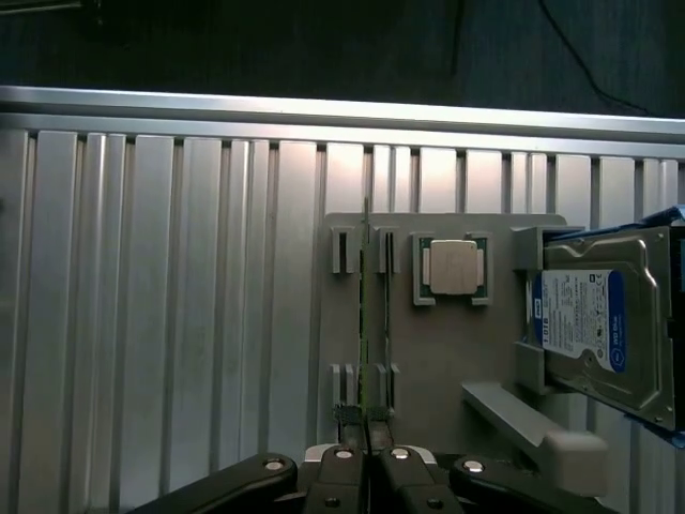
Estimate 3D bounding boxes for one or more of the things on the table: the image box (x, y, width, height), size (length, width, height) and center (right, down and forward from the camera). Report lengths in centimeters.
- gray plastic holder: [462, 382, 146, 115], [3.1, 3.0, 14.5], [11.5, 10.9, 28.1] cm
- gray plastic holder: [375, 227, 25, 47], [3.5, 1.8, 3.5], [3.4, -0.5, 33.8] cm
- gray plastic holder: [514, 342, 41, 53], [3.4, 1.2, 4.6], [14.8, 8.6, 33.4] cm
- gray plastic holder: [331, 226, 25, 48], [3.5, 1.7, 3.0], [0.0, -0.5, 33.9] cm

